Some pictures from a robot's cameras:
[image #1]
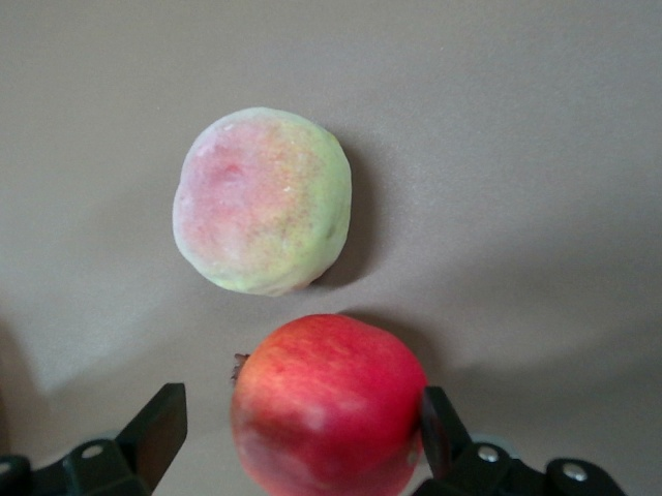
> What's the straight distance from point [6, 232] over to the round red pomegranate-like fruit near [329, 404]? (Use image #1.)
0.281 m.
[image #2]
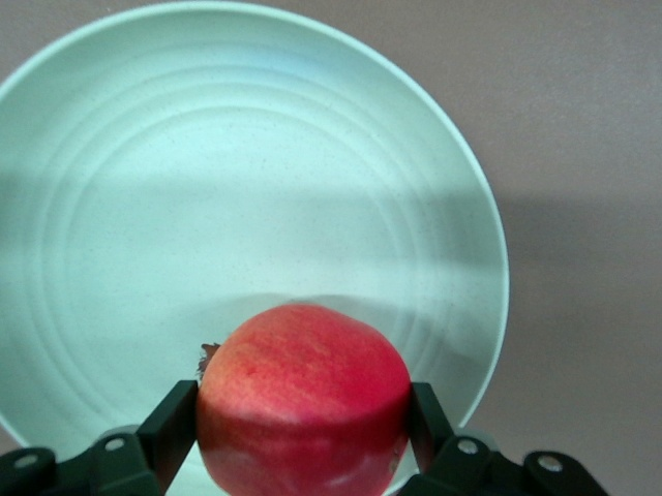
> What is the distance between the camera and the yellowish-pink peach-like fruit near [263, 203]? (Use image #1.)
0.139 m.
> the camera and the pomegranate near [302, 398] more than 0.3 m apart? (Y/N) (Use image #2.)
N.
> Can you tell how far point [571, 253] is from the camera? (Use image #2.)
0.183 m.
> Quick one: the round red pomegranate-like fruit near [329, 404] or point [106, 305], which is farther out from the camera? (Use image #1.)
Point [106, 305].
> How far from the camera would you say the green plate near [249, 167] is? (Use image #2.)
0.167 m.
